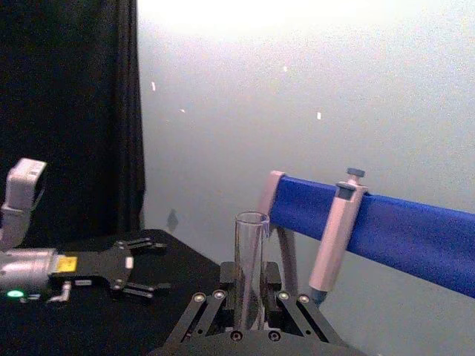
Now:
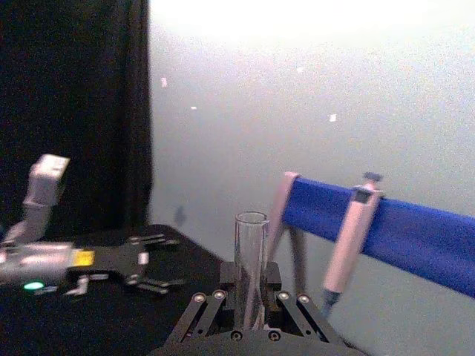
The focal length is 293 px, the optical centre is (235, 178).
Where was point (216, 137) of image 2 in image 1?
[205, 139]
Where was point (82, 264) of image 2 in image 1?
[64, 270]
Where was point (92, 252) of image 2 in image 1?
[75, 258]
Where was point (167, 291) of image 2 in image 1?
[154, 295]
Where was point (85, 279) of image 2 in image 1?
[68, 285]
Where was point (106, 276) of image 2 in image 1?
[90, 281]
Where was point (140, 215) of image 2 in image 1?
[133, 221]
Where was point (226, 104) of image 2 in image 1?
[215, 105]
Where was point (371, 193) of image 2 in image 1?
[354, 189]
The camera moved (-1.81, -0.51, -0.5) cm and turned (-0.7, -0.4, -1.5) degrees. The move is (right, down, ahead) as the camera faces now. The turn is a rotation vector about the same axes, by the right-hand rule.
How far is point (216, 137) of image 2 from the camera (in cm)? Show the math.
Match in image 1: (205, 139)
Lens distortion: small
Without the rotation = (205, 139) rotated by (0.7, 0.4, 1.5) degrees = (208, 135)
Shift in x = 208 − 216 = -8 px, too small to triangulate
Depth by eye ≈ 73.4 cm
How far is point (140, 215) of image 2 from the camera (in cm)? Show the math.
Match in image 1: (133, 221)
Lens distortion: small
Without the rotation = (133, 221) rotated by (0.7, 0.4, 1.5) degrees = (134, 215)
Shift in x = 134 − 140 = -6 px, too small to triangulate
Depth by eye ≈ 102.7 cm
